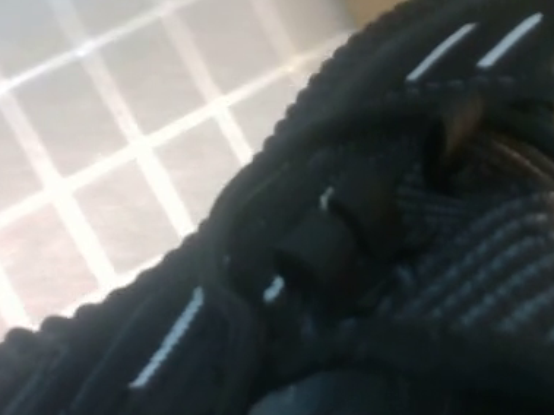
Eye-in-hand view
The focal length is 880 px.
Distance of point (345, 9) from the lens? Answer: 40.9 centimeters
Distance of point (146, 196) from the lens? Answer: 37.7 centimeters
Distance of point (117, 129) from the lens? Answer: 37.7 centimeters
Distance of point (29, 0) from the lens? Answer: 37.4 centimeters
